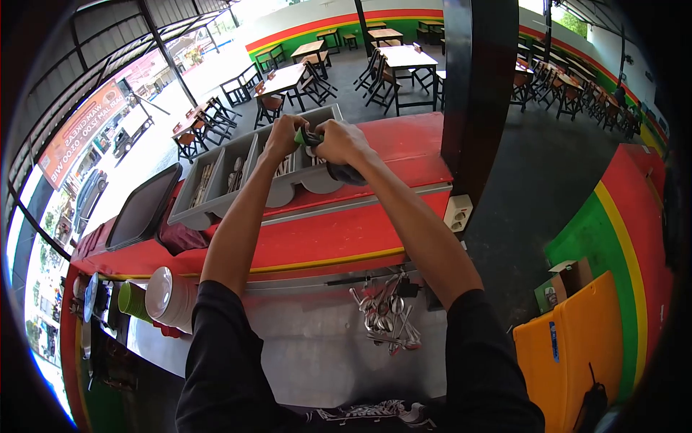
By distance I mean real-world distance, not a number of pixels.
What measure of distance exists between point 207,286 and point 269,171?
0.209m

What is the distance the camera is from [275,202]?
1.544 ft

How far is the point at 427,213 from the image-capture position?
27.2cm

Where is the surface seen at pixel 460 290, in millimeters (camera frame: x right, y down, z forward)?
(144, 91, 235)

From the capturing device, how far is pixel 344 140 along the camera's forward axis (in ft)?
1.132

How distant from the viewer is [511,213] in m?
1.495

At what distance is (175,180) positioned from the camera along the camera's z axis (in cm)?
69.1

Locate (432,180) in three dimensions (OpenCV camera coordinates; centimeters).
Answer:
(19.4, -8.1, 45.5)

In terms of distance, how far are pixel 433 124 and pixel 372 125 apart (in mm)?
182

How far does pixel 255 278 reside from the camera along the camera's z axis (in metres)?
0.811

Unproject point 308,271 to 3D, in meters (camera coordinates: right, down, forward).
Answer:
(-0.123, 0.192, 0.761)

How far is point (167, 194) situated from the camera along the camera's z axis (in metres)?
0.635

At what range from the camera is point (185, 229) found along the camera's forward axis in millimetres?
527

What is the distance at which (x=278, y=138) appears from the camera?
383 mm

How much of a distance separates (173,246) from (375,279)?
0.716 meters
